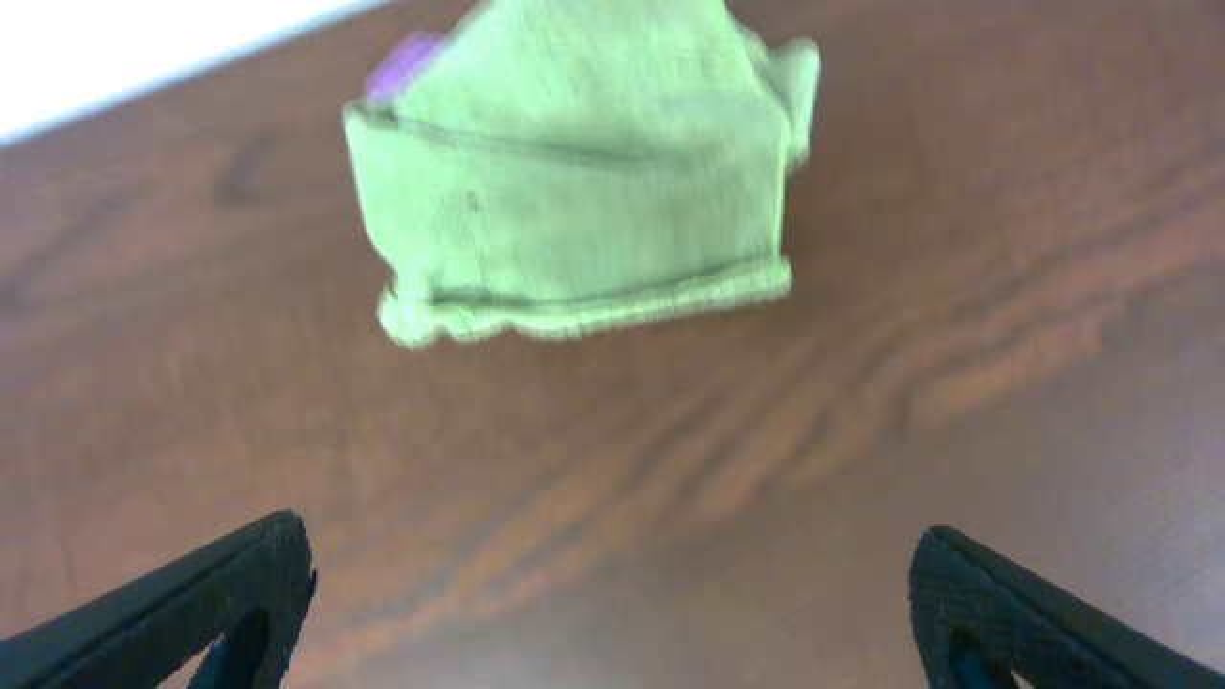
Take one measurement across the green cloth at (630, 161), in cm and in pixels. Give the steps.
Actual span ≈ 21.3 cm
Edge pixels: (357, 181), (807, 149)
Apparent span = √((807 − 357)² + (181 − 149)²) = 451 px
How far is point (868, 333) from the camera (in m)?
0.30
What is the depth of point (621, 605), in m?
0.27
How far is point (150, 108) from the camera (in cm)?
36.7
